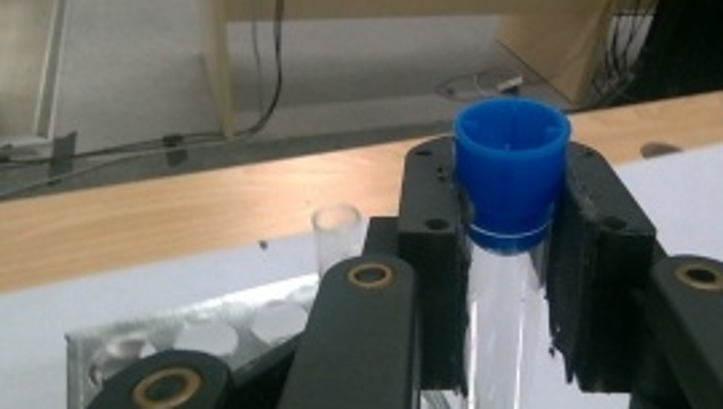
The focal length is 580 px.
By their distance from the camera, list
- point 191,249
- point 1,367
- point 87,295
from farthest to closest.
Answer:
point 191,249 → point 87,295 → point 1,367

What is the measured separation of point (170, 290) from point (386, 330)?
26.4 centimetres

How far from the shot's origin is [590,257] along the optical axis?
0.08 meters

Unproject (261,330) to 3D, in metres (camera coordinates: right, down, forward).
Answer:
(-0.046, 0.058, 0.283)

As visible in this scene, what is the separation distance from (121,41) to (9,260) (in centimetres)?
195.2

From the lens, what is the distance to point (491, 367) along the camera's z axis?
0.329 feet

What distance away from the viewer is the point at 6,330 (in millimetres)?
286

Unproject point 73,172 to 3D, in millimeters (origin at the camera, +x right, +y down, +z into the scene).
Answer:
(-687, -80, 1501)

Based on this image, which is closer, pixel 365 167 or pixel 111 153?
pixel 365 167

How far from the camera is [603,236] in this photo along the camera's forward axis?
7.4 centimetres

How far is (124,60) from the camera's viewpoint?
197.9cm

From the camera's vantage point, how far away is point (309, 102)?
5.950 ft

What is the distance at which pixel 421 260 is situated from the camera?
0.08 meters

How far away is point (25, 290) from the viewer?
0.30 m

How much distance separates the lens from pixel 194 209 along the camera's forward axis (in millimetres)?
388

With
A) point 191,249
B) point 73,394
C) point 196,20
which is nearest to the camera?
point 73,394

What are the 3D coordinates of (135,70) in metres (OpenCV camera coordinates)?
(-0.707, -0.427, 1.929)

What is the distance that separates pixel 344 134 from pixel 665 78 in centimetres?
88.2

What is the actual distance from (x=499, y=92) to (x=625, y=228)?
76.85 inches

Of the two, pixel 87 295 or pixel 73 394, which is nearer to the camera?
pixel 73 394

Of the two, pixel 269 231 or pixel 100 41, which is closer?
pixel 269 231

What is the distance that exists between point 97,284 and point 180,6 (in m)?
2.31

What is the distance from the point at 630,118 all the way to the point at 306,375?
0.54 m
